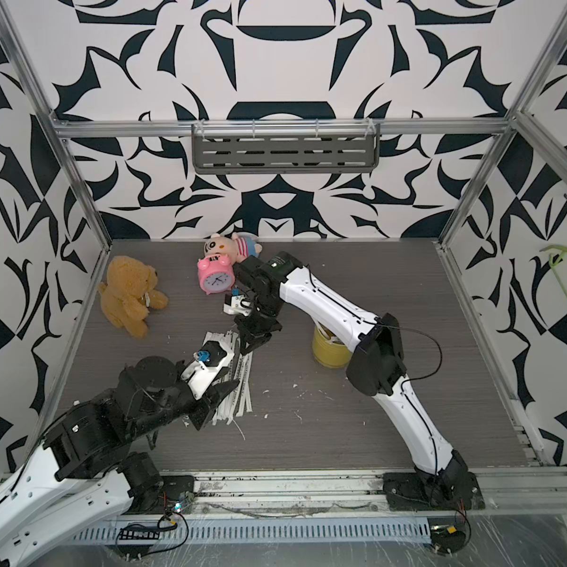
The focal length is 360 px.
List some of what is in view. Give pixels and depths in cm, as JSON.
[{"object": "brown teddy bear", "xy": [128, 292], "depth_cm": 88.1}, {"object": "white cable duct", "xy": [187, 529], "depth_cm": 69.3}, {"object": "aluminium base rail", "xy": [554, 493], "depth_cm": 77.7}, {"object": "green plastic hanger", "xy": [553, 257], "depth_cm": 80.3}]
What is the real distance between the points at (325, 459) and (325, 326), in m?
0.366
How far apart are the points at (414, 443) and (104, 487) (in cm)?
55.3
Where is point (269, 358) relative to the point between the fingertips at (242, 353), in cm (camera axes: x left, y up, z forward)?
-6.7, -3.8, 11.2
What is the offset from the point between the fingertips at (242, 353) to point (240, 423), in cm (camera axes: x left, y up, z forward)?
0.4, -16.9, 0.7
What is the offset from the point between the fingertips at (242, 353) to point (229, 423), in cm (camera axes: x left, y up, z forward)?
2.9, -16.8, 0.3
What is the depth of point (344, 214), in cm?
120.5
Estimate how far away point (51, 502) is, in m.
0.565
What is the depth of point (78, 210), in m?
1.122
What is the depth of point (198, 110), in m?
0.924
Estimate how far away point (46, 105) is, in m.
0.891
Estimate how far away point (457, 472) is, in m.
0.670
